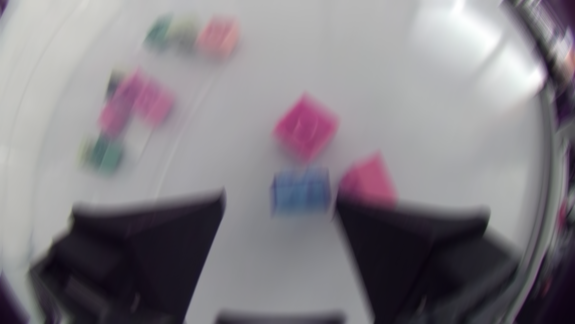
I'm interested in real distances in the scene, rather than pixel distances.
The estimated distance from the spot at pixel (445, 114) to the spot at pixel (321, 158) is 5 inches.
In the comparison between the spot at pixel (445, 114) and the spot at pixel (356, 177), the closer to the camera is the spot at pixel (356, 177).
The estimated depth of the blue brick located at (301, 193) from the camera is 4 inches.
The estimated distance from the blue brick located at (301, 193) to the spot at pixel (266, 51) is 5 inches.
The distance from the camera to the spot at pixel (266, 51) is 7 inches.
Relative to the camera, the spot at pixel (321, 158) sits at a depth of 6 inches.
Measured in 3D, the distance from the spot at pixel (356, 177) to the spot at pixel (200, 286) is 6 inches.
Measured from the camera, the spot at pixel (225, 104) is 7 inches away.
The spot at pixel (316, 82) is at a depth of 6 inches.
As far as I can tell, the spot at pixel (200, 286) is 5 inches from the camera.
